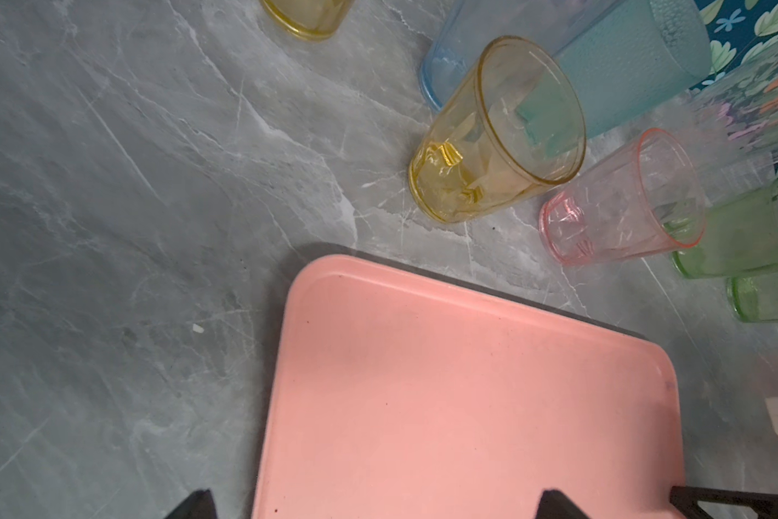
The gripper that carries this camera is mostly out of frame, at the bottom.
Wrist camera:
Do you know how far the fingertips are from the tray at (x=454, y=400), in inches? 6.7
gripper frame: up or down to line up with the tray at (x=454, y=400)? down
